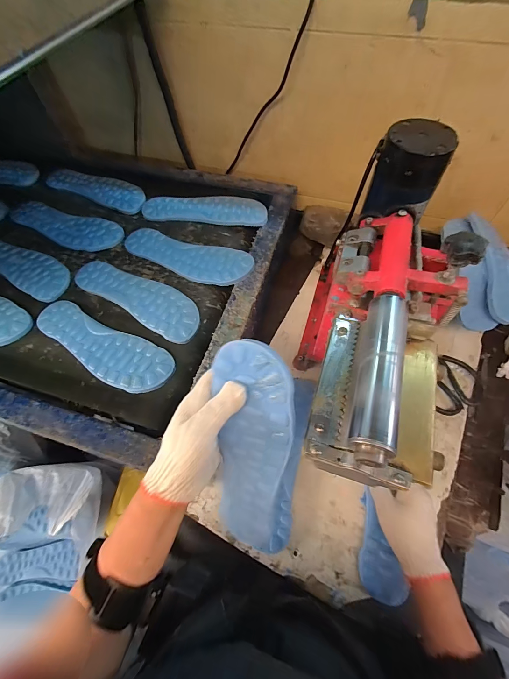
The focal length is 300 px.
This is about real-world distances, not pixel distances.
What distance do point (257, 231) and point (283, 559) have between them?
1.754 ft

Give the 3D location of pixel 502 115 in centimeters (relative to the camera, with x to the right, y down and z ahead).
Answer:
(37.0, -33.6, 45.1)

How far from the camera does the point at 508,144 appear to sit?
476 millimetres

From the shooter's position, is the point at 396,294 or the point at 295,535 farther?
the point at 295,535

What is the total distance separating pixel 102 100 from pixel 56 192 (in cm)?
20.9

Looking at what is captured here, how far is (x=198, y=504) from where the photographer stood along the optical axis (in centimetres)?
45.7

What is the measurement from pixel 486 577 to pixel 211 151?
94.6cm

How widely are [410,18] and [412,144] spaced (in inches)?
7.30

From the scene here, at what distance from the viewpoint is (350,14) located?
0.414 meters

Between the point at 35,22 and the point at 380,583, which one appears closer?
the point at 35,22

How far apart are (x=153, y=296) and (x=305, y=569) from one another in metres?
0.461

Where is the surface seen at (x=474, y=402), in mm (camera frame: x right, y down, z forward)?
(370, 106, 507)

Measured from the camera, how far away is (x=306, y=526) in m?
0.433

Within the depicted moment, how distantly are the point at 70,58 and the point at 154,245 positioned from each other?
0.402 m

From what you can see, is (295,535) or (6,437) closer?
(295,535)

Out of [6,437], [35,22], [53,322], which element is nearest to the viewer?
[35,22]

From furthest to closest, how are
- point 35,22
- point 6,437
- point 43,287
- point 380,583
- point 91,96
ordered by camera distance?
point 6,437
point 91,96
point 43,287
point 380,583
point 35,22

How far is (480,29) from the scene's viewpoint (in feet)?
1.276

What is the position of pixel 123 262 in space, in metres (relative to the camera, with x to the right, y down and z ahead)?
(-0.249, -0.147, 0.575)

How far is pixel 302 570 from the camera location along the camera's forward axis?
0.414m

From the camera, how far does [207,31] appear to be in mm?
483

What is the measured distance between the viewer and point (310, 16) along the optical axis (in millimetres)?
426

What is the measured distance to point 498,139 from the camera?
18.71 inches
